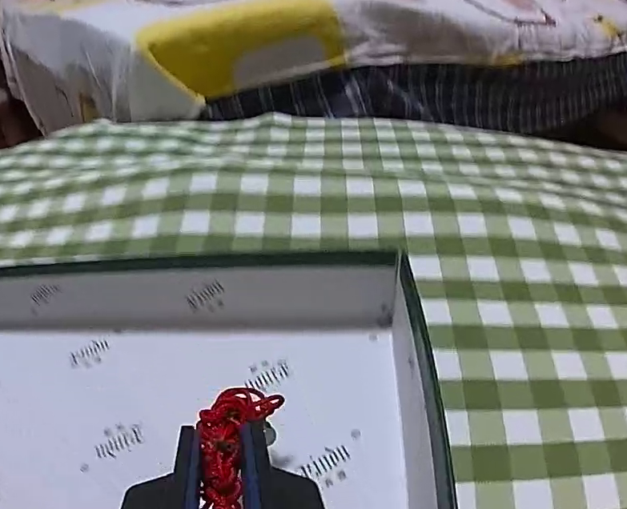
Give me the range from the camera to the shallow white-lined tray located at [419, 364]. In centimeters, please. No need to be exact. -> About 15 cm.
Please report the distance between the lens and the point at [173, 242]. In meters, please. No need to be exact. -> About 0.25 m.
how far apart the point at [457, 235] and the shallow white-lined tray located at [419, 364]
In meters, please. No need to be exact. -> About 0.11 m.
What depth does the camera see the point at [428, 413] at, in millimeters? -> About 134 mm.
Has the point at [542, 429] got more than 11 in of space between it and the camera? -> No.
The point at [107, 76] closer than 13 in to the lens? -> No.
